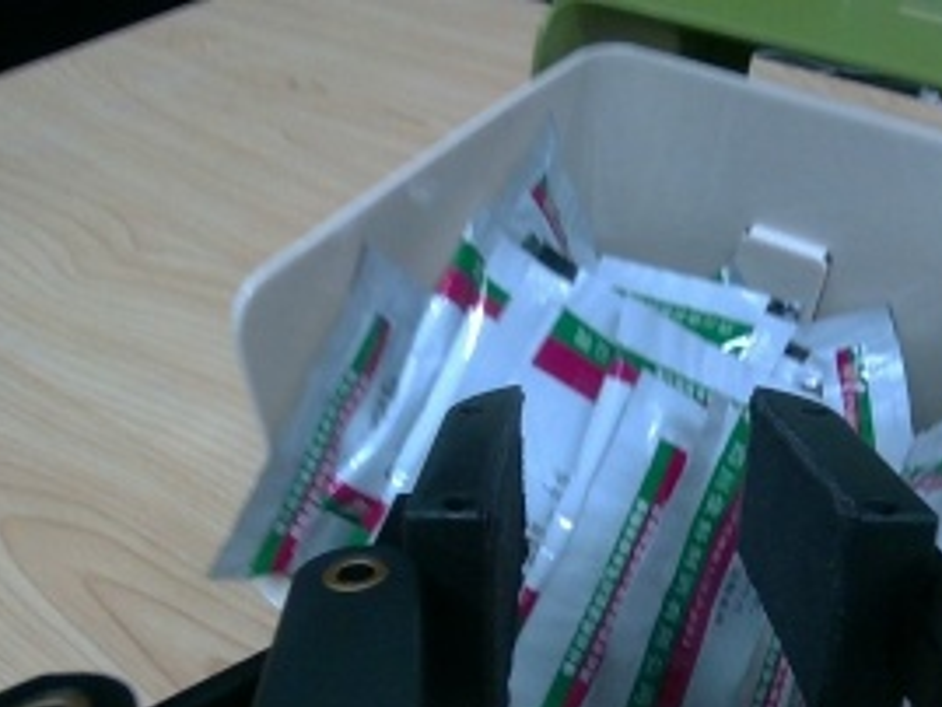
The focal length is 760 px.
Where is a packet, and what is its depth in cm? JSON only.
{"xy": [285, 530], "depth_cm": 14.9}
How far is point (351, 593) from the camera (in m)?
0.07
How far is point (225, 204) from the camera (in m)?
0.35
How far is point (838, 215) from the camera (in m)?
0.20
